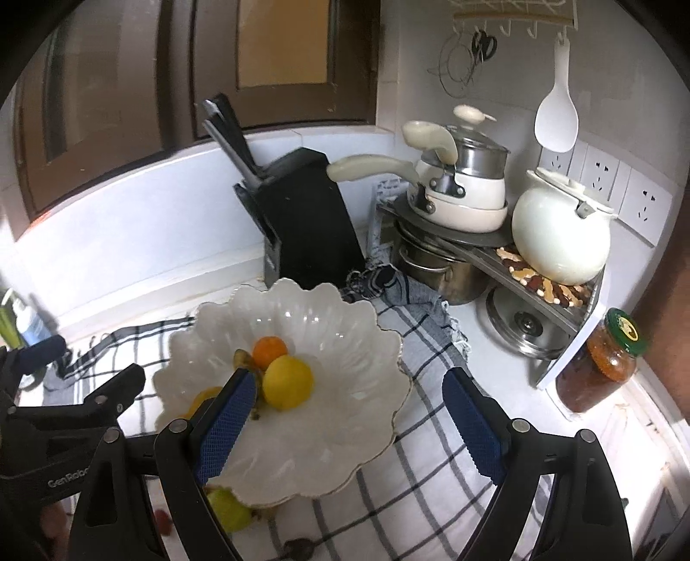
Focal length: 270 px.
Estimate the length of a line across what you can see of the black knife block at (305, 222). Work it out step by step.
Actual size ≈ 12.3 cm
Endpoints: (264, 237), (346, 209)
Size in pixels = √((346 - 264)² + (237 - 209)²) = 87 px
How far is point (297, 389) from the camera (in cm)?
26.7
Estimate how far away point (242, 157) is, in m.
0.259
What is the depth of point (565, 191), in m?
0.218
